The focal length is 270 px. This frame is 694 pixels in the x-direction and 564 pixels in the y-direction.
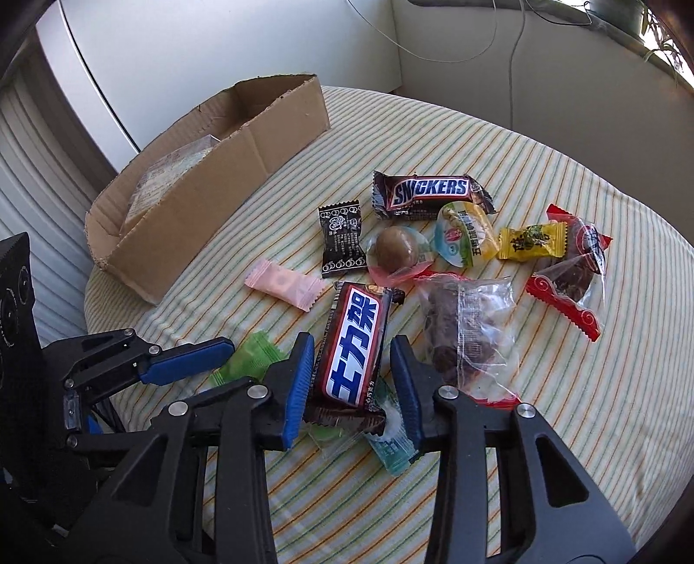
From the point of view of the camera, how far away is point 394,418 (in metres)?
0.11

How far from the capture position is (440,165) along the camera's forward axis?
195 mm

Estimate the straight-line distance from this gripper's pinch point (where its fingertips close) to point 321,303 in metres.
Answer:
0.03

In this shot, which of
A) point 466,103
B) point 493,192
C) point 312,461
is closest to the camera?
point 312,461

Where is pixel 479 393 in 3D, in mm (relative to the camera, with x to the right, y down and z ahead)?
(54, 50, 94)

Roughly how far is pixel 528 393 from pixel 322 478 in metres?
0.11

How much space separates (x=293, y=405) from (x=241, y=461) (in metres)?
0.03

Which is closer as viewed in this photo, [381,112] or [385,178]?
[385,178]

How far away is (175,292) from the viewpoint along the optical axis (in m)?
0.17

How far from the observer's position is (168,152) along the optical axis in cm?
25.1

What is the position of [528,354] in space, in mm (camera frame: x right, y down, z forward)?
(95, 43, 113)

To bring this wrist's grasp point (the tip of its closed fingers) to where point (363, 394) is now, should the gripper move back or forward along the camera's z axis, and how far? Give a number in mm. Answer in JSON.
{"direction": "back", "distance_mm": 26}

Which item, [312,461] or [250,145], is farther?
[250,145]

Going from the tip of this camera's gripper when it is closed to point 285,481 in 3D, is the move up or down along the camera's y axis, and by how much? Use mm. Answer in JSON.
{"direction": "down", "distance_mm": 67}

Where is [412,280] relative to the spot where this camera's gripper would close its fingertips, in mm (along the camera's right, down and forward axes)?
(35, -33, 20)

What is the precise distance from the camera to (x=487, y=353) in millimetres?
95

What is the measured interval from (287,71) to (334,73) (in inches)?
4.59

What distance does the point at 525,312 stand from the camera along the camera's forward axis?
12.5 centimetres

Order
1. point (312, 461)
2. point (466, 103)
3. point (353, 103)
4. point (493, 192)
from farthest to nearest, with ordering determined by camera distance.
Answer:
1. point (466, 103)
2. point (353, 103)
3. point (493, 192)
4. point (312, 461)

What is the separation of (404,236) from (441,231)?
0.02 metres

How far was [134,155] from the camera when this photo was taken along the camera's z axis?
238 millimetres

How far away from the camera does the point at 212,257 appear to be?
0.18 meters

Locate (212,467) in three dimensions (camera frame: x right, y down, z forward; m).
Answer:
(-0.077, 0.109, 0.107)

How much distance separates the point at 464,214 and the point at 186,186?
0.18m

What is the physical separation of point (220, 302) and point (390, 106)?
0.880 feet

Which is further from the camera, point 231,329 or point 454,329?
point 231,329

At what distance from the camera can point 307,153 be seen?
0.23m
